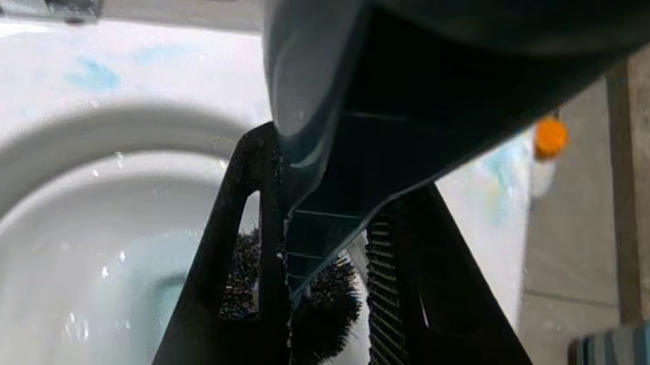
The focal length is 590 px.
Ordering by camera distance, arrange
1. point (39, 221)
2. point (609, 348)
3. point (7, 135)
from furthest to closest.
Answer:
point (609, 348) > point (39, 221) > point (7, 135)

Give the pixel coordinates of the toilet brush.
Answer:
(309, 28)

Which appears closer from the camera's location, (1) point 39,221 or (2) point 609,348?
(1) point 39,221

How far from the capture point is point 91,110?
32.5cm

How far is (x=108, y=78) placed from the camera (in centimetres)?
32.7

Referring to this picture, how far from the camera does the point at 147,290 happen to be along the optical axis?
1.525 ft

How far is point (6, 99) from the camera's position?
31.9cm

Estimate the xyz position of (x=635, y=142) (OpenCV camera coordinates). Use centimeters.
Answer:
(36.4, -4.9, 73.5)

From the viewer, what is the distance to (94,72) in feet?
1.076

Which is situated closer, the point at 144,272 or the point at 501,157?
the point at 501,157

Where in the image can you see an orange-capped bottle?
(548, 142)

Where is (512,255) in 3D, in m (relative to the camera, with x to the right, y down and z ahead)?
(0.095, 0.037, 0.314)

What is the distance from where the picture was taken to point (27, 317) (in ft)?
1.277

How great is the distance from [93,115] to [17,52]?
0.060 m

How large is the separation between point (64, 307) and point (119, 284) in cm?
4.6

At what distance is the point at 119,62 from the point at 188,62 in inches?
1.58

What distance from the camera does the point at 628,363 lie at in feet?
1.865

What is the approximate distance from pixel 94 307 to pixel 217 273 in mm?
384

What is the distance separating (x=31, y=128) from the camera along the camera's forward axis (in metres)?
0.317
